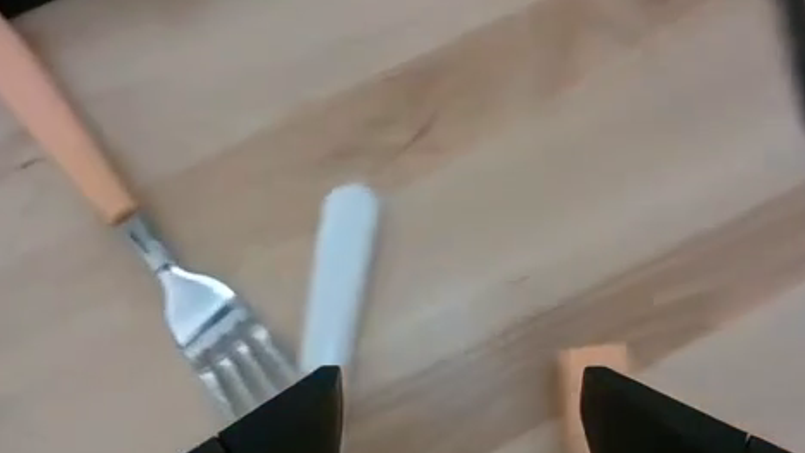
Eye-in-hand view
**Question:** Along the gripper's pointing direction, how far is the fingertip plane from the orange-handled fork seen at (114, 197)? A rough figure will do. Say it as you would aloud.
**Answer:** nine centimetres

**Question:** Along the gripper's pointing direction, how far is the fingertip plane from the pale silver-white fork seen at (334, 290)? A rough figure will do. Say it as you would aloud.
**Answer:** seven centimetres

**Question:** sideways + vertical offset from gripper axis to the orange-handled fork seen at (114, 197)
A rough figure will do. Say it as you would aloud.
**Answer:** left: eleven centimetres, up: two centimetres

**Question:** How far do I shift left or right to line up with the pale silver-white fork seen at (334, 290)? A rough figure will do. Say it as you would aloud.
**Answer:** left: three centimetres

